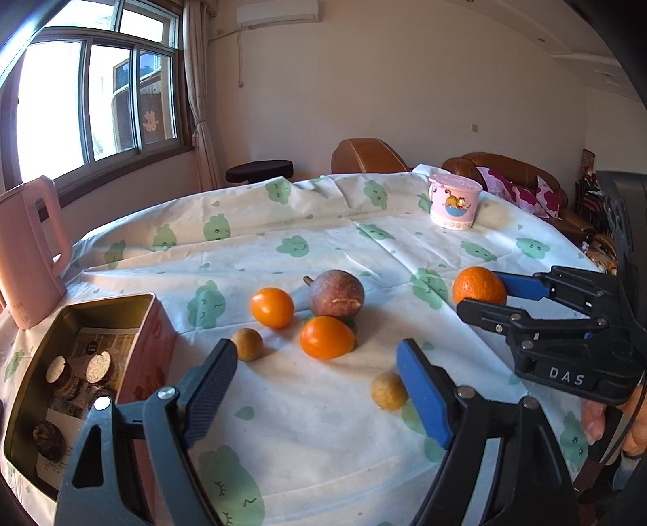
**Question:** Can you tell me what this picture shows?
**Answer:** Black gripper arms reach over a table with a patterned cloth, holding several small fruits, a pink cup and an open tin, in a room with a window and brown leather seats.

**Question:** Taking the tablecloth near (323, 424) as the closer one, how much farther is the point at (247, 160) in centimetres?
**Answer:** 213.5 centimetres

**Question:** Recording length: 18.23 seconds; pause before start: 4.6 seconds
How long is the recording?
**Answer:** 18.23 seconds

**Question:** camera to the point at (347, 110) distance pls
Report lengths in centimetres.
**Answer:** 199.9 centimetres

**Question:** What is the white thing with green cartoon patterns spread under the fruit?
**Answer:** A tablecloth

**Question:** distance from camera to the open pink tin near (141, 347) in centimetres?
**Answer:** 14.1 centimetres

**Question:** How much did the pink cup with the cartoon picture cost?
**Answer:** Can't tell from the photo

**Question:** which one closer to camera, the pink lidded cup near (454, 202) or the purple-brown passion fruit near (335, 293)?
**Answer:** the purple-brown passion fruit

